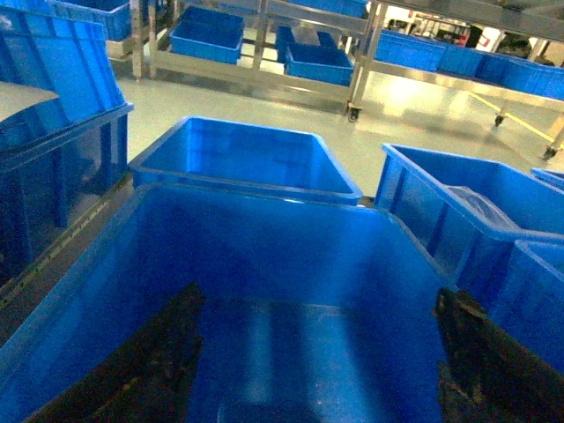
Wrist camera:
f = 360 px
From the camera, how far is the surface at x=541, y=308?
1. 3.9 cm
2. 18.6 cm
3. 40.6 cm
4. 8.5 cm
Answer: 3. 40.6 cm
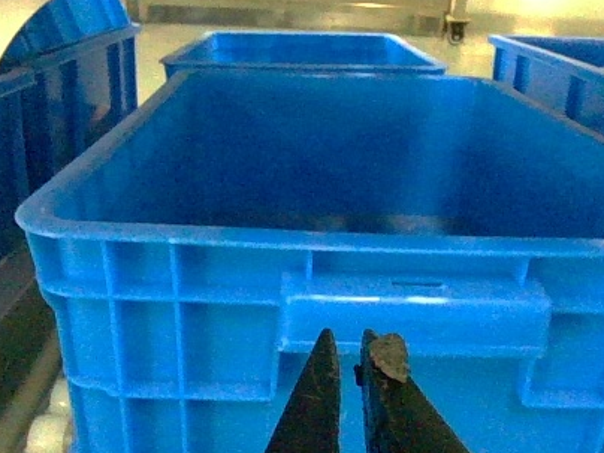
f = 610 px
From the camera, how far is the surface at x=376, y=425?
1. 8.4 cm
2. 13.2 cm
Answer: 1. 8.4 cm
